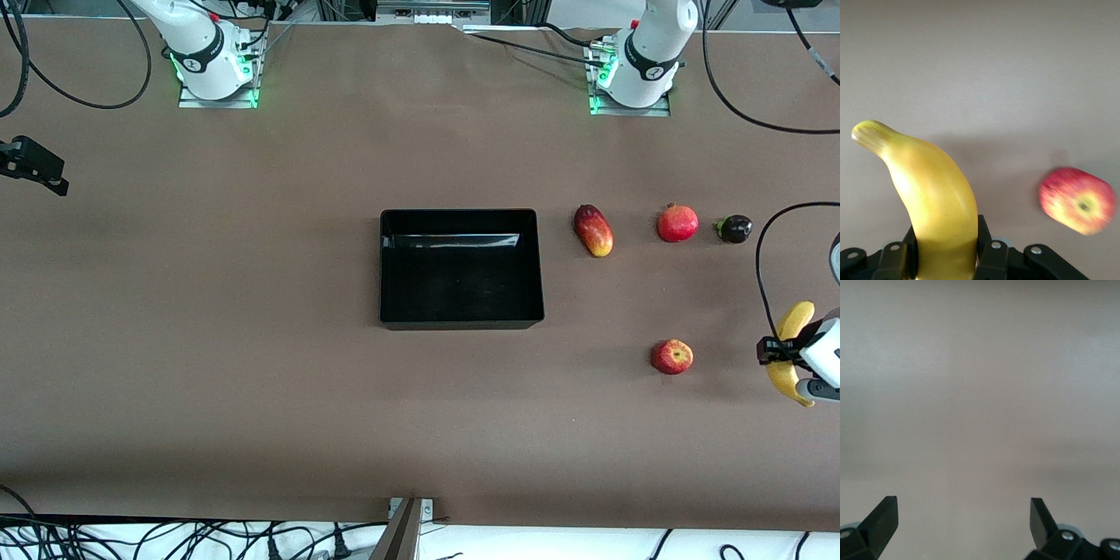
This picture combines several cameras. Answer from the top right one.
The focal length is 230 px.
nearest to cam (the banana near (x=931, y=193)|the spot at pixel (x=857, y=86)) - the banana near (x=931, y=193)
direct distance the spot at pixel (x=945, y=116)–the banana near (x=931, y=193) - 18 cm
the spot at pixel (x=1089, y=213) depth - 24 cm
far object the spot at pixel (x=931, y=220) vs the spot at pixel (x=904, y=9) - the spot at pixel (x=904, y=9)
measured distance the spot at pixel (x=904, y=9) to the spot at pixel (x=1089, y=213) - 32 cm
depth of the spot at pixel (x=1054, y=238) - 30 cm
